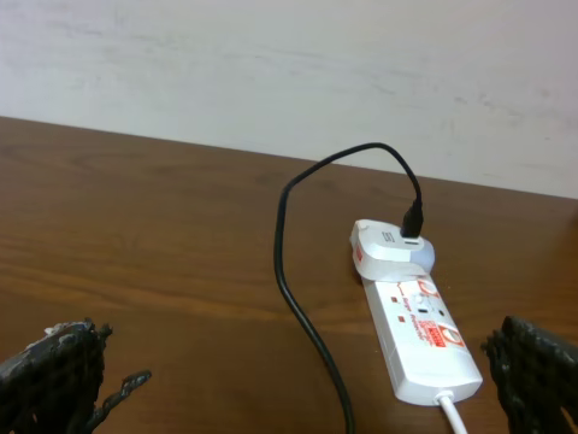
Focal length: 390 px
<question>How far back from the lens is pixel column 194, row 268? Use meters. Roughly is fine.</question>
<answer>0.37 m</answer>
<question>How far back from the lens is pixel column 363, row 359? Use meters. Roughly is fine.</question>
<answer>0.30 m</answer>
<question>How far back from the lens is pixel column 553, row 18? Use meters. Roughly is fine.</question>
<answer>0.53 m</answer>
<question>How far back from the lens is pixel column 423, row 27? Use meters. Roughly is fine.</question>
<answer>0.53 m</answer>
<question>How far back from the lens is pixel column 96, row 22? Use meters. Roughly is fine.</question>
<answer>0.52 m</answer>
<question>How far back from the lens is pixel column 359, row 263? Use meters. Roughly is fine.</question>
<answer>0.36 m</answer>
